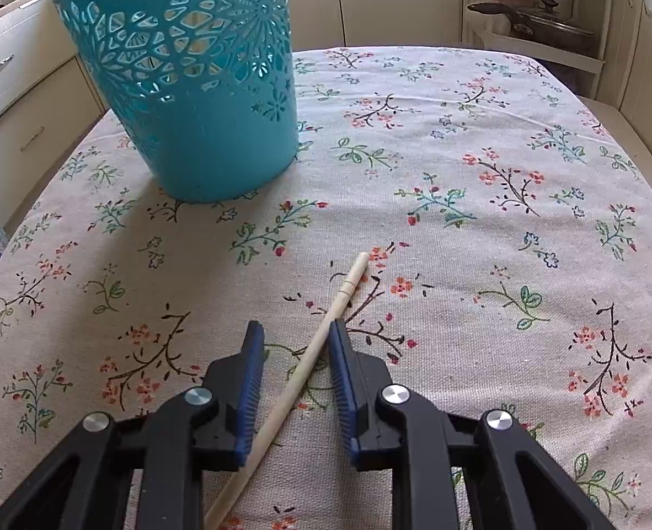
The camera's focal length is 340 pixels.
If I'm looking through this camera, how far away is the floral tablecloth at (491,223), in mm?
157 millimeters
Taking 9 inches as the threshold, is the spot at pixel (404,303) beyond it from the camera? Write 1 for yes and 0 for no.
0
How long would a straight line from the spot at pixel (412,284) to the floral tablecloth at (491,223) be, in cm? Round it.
6 centimeters
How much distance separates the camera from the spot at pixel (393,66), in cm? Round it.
28 centimeters
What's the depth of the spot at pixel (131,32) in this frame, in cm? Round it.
10 centimeters
